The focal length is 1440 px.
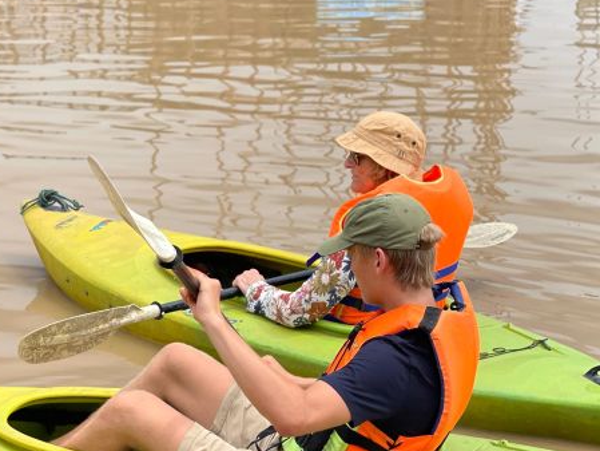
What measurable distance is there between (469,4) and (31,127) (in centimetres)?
638

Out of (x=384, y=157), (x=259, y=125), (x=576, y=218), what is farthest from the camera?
(x=259, y=125)

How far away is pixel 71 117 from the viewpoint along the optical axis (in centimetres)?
938

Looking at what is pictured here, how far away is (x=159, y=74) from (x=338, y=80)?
1354 mm

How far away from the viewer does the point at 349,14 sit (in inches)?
536

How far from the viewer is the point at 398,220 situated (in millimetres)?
3698

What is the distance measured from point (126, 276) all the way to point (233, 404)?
6.28ft

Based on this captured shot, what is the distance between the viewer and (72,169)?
27.0ft

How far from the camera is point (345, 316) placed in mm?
5466

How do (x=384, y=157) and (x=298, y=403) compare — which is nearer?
(x=298, y=403)

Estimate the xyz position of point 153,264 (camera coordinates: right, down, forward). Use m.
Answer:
(-0.64, 0.17, 6.23)

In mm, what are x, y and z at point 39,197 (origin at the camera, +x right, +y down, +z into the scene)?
(-1291, -139, 7086)

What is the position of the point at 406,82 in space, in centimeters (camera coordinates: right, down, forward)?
(79, -105, 1064)

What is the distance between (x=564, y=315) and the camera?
247 inches

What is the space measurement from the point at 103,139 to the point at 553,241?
3.00m

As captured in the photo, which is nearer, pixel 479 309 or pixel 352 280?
pixel 352 280

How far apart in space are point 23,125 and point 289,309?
4.23m

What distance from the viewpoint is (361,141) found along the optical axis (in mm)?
5057

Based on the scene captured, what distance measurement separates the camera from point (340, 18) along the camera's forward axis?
13.4m

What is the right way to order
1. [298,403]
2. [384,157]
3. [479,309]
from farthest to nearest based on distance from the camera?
[479,309], [384,157], [298,403]

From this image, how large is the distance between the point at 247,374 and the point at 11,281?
3.15 metres

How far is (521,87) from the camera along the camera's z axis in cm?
1056
